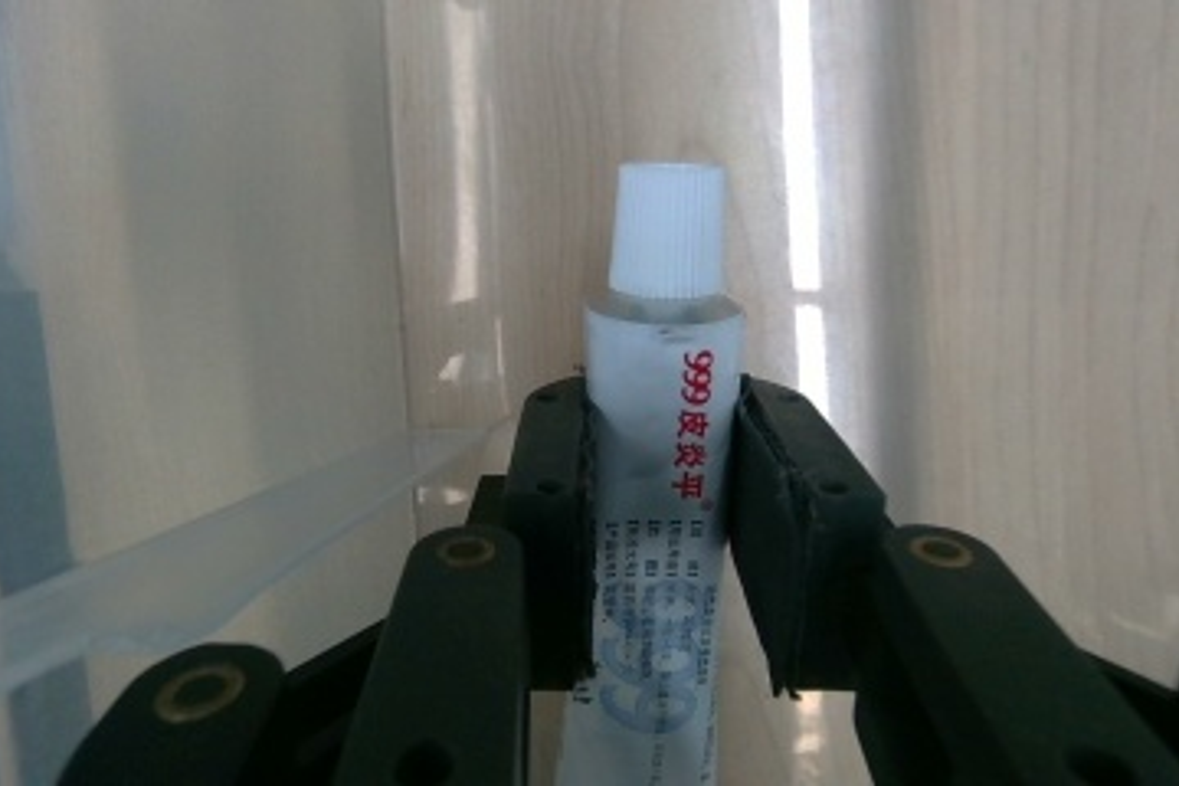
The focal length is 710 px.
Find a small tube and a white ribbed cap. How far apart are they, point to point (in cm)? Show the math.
Small tube: pixel (663, 407), depth ≈ 9.0 cm
White ribbed cap: pixel (666, 230), depth ≈ 8.7 cm
Difference across the image ≈ 2.2 cm
Depth difference = 9.0 - 8.7 = 0.3 cm
Straight-line distance = √(difference across the image² + depth difference²) = √(2.2² + 0.3²) = 2.2 cm
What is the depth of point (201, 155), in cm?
13.3
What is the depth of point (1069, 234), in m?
0.127
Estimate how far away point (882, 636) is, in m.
0.069
